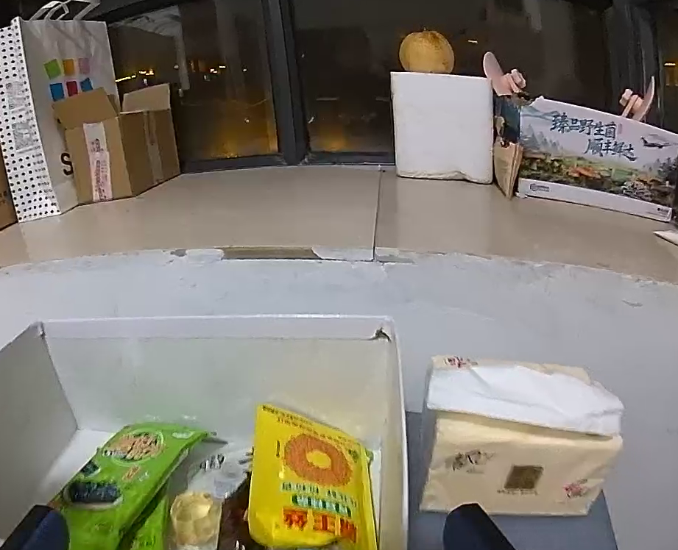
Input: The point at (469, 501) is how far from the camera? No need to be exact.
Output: Approximately 27 cm.
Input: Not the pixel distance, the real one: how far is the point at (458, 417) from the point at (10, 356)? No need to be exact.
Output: Approximately 33 cm.
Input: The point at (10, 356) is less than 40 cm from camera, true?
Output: Yes.
